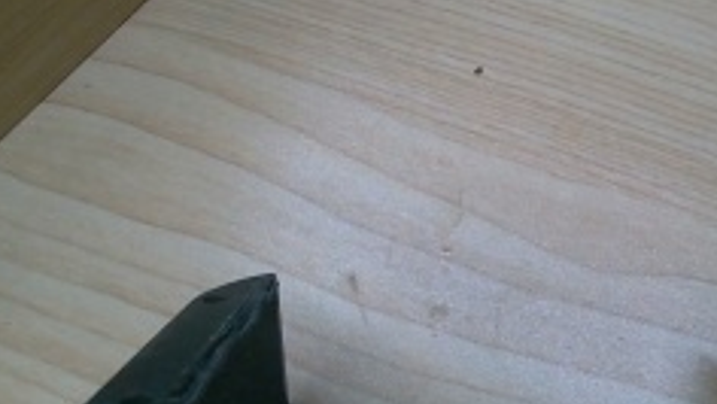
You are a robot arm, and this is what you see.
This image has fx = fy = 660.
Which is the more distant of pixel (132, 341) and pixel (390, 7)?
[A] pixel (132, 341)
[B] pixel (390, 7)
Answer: B
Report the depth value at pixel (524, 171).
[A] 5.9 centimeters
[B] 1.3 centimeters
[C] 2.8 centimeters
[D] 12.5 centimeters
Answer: D
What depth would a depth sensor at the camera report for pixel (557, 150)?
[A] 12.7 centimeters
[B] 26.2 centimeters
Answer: A
